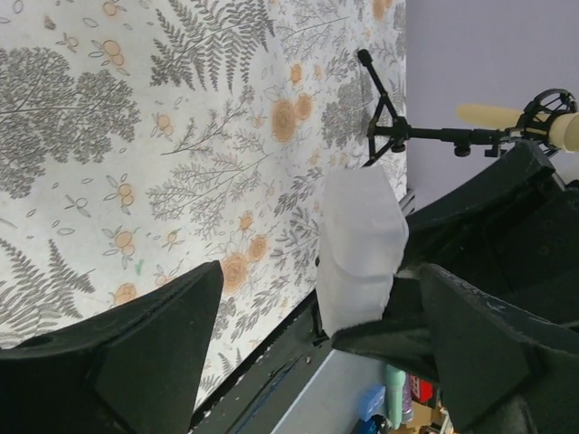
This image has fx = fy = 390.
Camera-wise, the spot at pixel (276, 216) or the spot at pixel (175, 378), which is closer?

The spot at pixel (175, 378) sits closer.

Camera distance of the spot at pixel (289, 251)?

It's roughly 47.9cm from the lens.

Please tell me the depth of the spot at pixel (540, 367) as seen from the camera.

Close to 6.2cm.

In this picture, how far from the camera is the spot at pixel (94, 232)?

Maybe 28.2cm.

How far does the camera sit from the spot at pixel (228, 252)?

About 39.3cm.

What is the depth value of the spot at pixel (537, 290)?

Somewhere near 15.1cm.

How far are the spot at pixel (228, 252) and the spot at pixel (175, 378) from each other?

Close to 28.9cm.

